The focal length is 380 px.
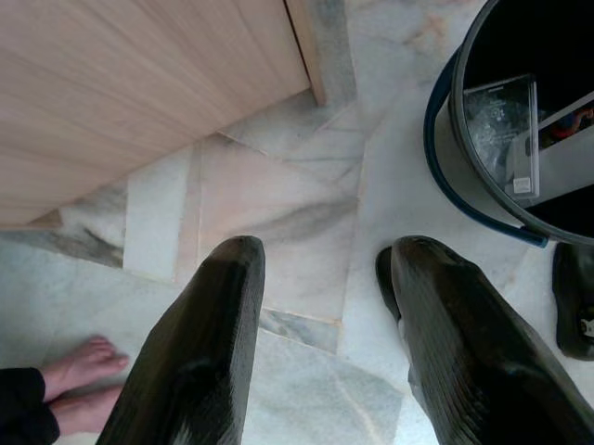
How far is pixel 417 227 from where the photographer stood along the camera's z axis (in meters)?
0.633

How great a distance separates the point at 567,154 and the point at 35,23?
57.3cm

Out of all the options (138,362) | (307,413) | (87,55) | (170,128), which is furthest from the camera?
(307,413)

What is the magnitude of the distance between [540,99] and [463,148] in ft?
0.914

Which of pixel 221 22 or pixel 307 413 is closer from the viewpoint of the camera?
pixel 221 22

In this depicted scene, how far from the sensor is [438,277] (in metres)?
0.074

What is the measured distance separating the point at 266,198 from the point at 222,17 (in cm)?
37.3

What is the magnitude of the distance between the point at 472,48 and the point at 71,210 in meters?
0.742

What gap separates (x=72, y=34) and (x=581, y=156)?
0.557 m

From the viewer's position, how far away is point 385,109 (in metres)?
0.644

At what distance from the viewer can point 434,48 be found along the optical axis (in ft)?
2.089

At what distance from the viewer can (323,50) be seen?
659 millimetres

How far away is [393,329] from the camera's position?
0.636m

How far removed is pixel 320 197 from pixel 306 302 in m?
0.187

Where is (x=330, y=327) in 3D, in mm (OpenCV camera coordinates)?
(52, 185, 649)

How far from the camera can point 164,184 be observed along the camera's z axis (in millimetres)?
707

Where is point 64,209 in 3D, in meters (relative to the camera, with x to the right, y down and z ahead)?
(-0.469, -0.023, 0.741)

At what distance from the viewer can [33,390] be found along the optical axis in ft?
2.187

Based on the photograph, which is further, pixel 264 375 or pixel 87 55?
pixel 264 375

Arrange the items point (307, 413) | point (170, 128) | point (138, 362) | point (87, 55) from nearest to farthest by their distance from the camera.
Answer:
point (138, 362) < point (87, 55) < point (170, 128) < point (307, 413)

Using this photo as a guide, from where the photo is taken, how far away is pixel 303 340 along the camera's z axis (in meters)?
0.655

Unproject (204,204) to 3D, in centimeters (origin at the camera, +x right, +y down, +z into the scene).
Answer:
(-17.7, -3.0, 69.4)

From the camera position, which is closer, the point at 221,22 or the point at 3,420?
the point at 221,22
